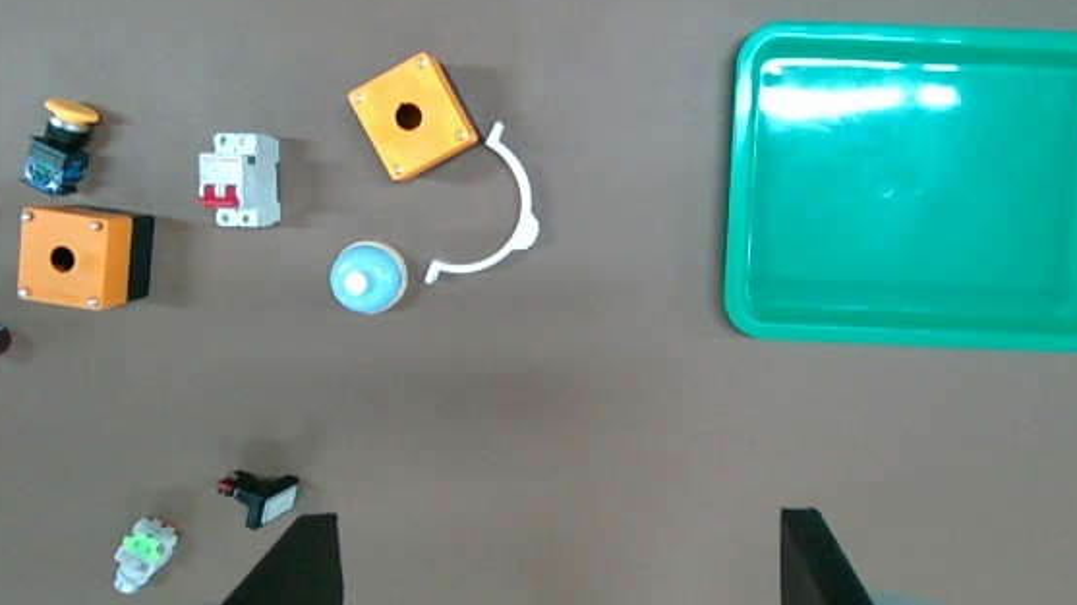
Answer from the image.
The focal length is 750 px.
Answer true or false: the breaker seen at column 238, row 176 would be the longer one if set beside the green tray seen at column 934, row 176.
false
Which would less easily pass through a narrow gap, the green tray seen at column 934, row 176 or the breaker?
the green tray
Would it be wrong to say the breaker is in the left half of the picture?
no
Which side edge of the image, right or left, would the green tray seen at column 934, row 176 reach first if pushed sideways along the shortest route out?
right
